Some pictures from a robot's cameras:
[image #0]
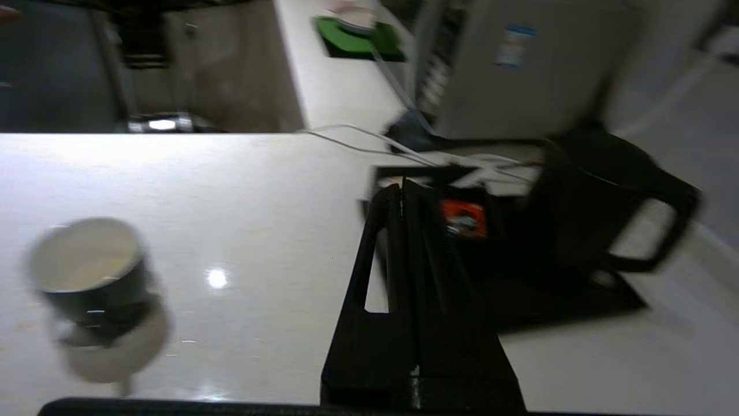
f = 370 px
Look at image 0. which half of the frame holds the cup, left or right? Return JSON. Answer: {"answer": "left"}
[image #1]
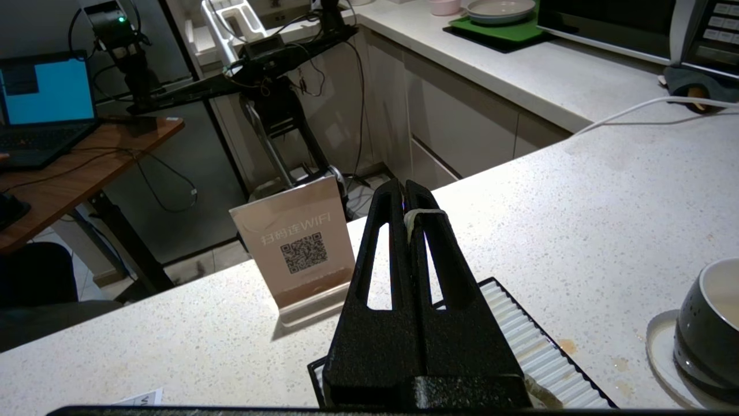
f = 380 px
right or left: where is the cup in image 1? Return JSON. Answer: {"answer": "right"}
